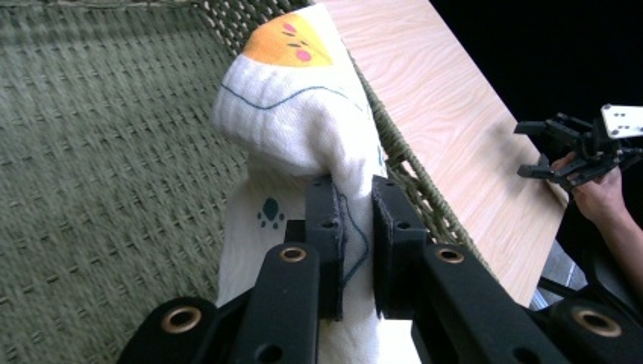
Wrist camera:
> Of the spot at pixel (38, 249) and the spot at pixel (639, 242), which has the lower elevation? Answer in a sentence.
The spot at pixel (38, 249) is lower.
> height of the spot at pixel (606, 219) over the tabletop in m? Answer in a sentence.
It's 0.060 m up.
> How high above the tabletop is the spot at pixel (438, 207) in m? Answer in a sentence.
It's 0.114 m up.
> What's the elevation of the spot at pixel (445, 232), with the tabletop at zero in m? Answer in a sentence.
Its height is 0.107 m.
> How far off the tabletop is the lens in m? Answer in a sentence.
It's 0.241 m up.
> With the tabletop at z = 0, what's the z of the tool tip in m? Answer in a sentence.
The tips are 0.158 m up.
